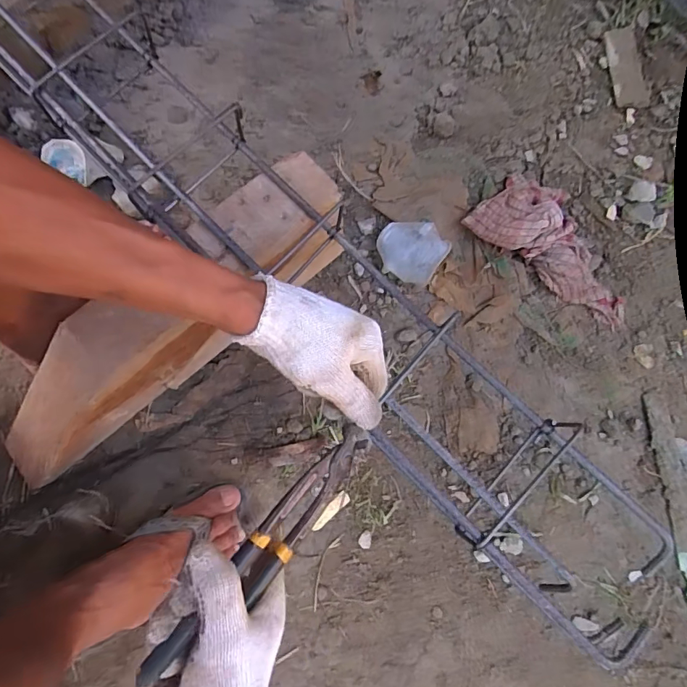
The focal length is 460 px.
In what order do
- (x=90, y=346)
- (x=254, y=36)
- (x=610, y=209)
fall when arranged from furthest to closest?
(x=254, y=36) > (x=610, y=209) > (x=90, y=346)

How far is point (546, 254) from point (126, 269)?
54.0cm

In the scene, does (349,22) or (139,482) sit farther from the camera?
(349,22)

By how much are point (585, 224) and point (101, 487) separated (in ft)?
2.449

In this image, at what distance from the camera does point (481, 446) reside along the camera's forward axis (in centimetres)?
58.9

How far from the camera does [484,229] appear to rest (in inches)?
24.89

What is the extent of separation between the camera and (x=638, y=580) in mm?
552

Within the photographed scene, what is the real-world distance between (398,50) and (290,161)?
1.249 feet

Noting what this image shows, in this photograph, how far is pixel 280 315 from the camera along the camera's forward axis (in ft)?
1.060

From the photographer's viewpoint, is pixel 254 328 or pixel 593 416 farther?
pixel 593 416

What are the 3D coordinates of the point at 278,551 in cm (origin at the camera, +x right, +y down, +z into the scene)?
(-5.0, 15.9, 35.1)

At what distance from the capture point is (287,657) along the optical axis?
516 mm

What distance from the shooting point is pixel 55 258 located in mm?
263

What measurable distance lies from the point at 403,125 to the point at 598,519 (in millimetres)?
617

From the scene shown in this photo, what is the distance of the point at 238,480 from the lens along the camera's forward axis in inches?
22.20

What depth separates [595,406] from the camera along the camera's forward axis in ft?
1.993

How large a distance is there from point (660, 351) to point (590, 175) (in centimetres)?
27.6

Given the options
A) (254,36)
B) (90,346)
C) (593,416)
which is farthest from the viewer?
(254,36)

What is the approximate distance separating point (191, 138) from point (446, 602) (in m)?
0.730

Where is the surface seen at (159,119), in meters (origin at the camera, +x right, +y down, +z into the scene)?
(-0.285, -0.348, 0.713)

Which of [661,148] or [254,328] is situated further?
[661,148]

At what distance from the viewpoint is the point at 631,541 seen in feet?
1.853

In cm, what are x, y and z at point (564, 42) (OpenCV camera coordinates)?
(35.6, -48.6, 74.0)
